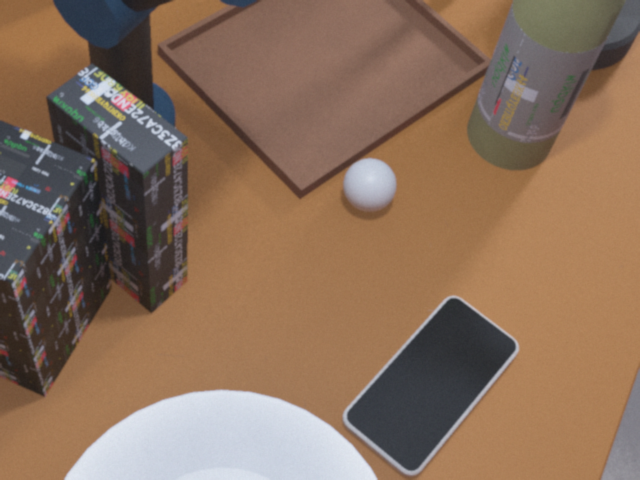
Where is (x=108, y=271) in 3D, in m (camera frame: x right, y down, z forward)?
(-0.155, 0.023, 0.762)

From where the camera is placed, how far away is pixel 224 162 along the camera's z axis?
86.1 centimetres

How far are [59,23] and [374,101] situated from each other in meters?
0.288

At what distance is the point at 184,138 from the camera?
642 millimetres

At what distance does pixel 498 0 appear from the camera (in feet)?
3.264

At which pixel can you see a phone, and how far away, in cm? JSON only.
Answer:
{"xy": [430, 386], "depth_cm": 76.6}

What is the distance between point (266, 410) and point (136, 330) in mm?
120

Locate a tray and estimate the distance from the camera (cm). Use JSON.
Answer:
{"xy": [322, 77], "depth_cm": 91.7}

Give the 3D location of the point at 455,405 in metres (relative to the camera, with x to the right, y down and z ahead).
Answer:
(0.099, 0.121, 0.760)

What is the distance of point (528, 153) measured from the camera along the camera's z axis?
2.853 feet

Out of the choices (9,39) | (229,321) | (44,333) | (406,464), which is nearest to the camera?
(44,333)

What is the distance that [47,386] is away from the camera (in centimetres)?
73.2

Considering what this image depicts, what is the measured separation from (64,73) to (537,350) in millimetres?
459

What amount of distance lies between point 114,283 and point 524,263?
32.7 centimetres

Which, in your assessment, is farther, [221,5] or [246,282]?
[221,5]

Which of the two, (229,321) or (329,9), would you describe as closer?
(229,321)

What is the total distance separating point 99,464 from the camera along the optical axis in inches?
27.46

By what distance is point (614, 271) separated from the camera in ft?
2.778

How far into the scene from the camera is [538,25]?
75.3 centimetres
